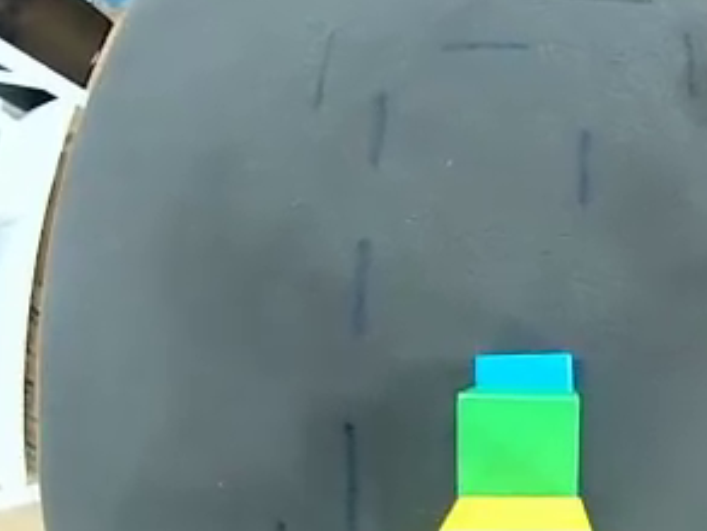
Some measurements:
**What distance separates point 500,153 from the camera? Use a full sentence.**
In this image, the depth of point 500,153 is roughly 190 millimeters.

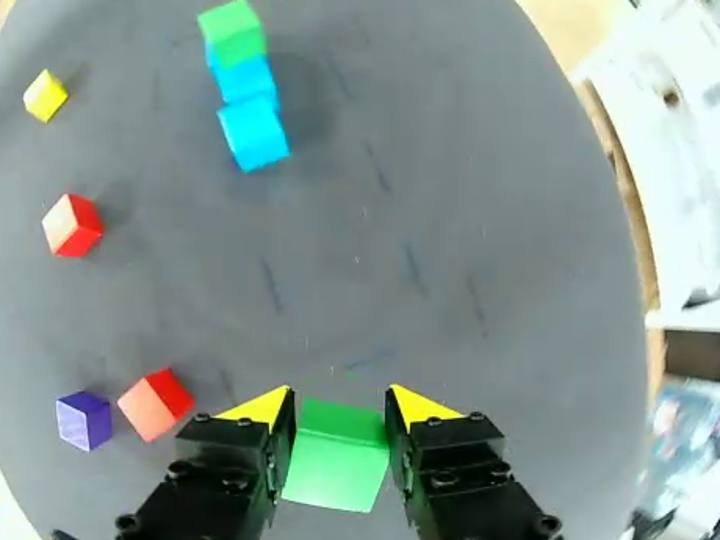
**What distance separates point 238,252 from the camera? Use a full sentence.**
In this image, the depth of point 238,252 is roughly 183 millimeters.

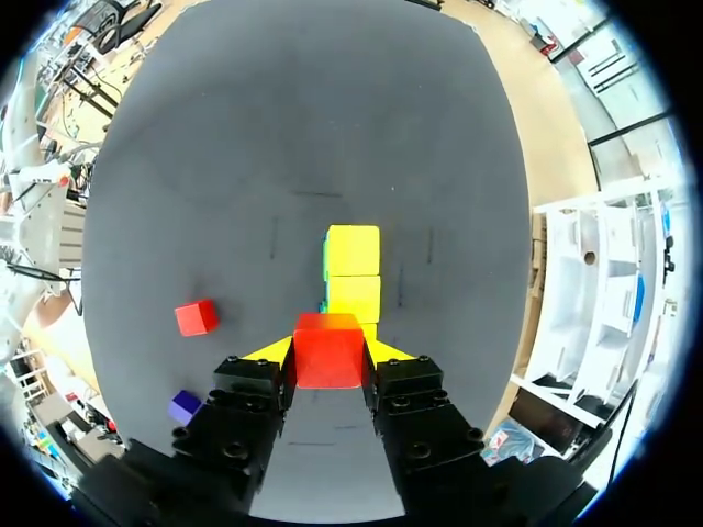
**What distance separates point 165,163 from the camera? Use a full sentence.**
In this image, the depth of point 165,163 is roughly 207 millimeters.

